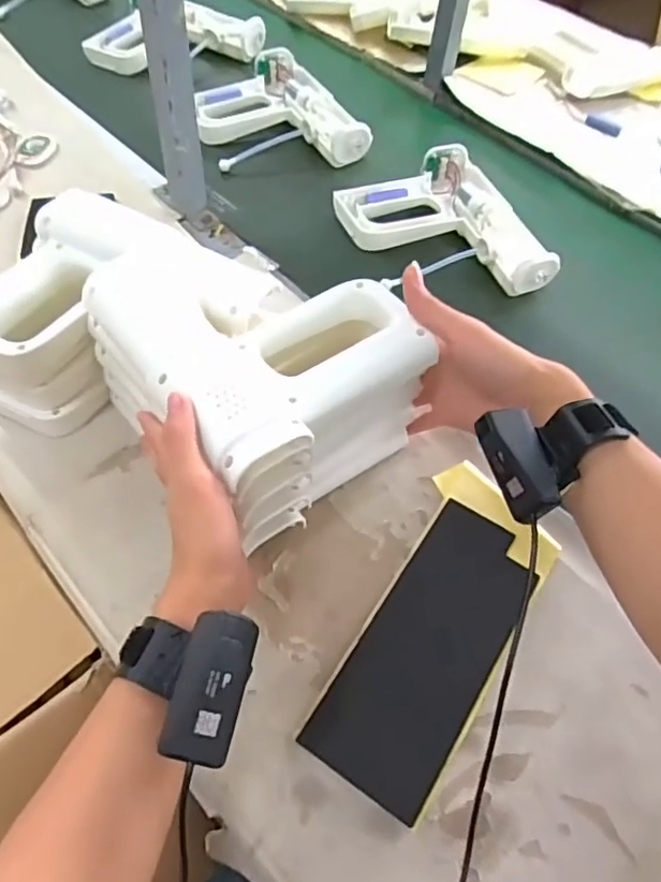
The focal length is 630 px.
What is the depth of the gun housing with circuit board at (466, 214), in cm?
70.7
